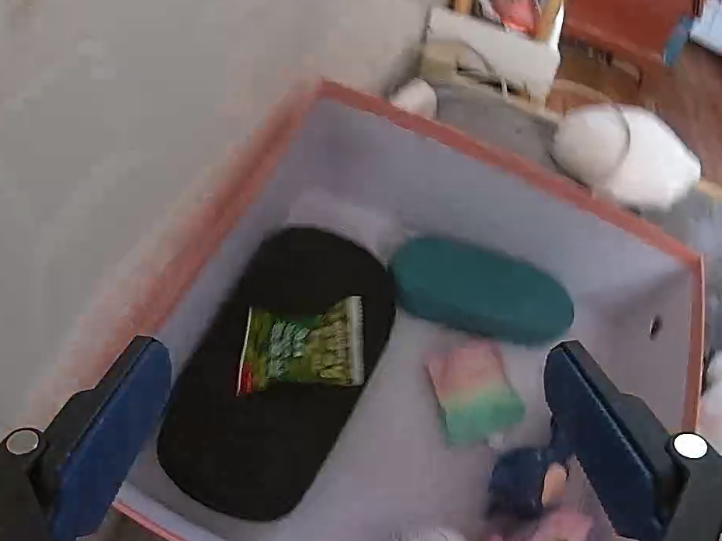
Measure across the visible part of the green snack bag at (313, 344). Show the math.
Physical size ≈ 8.1 cm
Edges: (242, 350), (362, 340)
Size in the image = √((362 - 242)² + (350 - 340)²) = 120 px
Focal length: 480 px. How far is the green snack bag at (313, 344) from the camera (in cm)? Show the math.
Distance = focal length × physical size / size in the image = 480 × 8.1 / 120 = 32.4 cm
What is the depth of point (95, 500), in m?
0.07
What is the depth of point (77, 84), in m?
0.15
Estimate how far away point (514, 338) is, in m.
0.36
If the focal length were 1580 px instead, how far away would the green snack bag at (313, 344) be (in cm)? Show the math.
Distance = focal length × physical size / size in the image = 1580 × 8.1 / 120 = 106.7 cm
